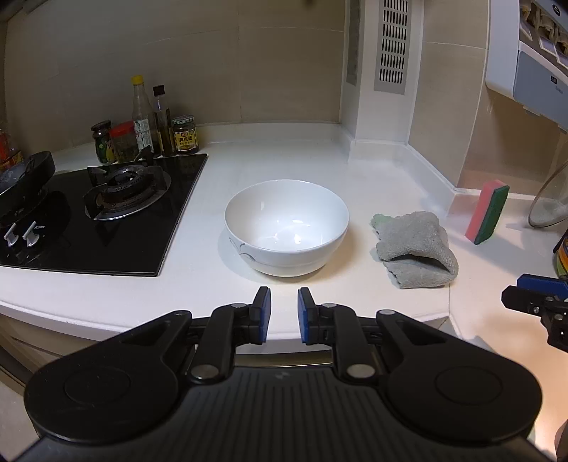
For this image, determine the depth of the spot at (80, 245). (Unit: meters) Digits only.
0.364
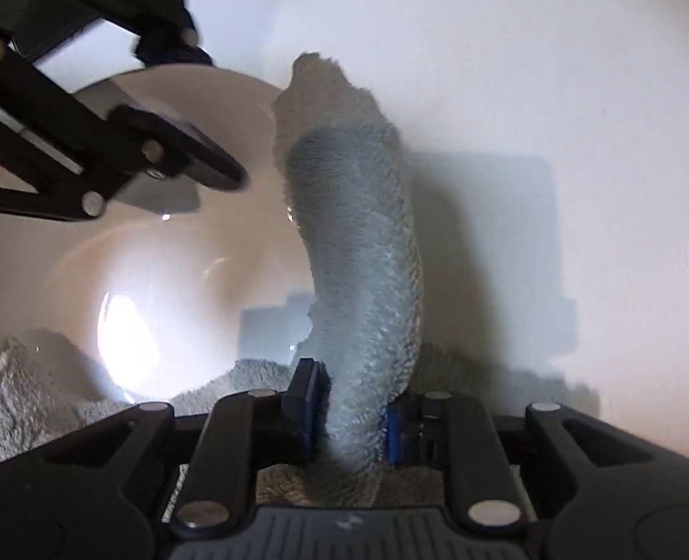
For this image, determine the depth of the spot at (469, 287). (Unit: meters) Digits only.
0.223
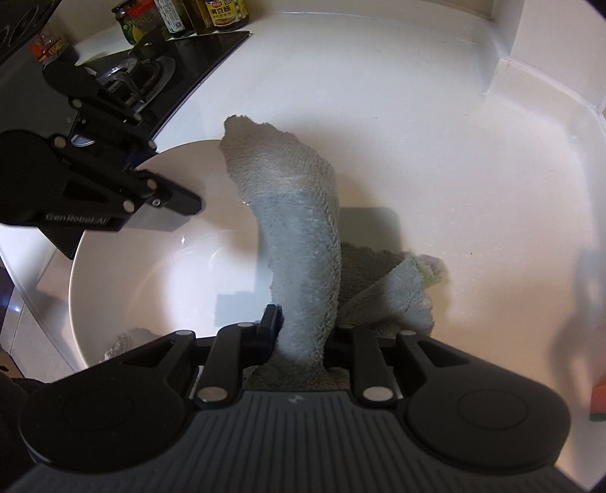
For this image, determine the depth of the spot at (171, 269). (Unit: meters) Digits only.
0.220
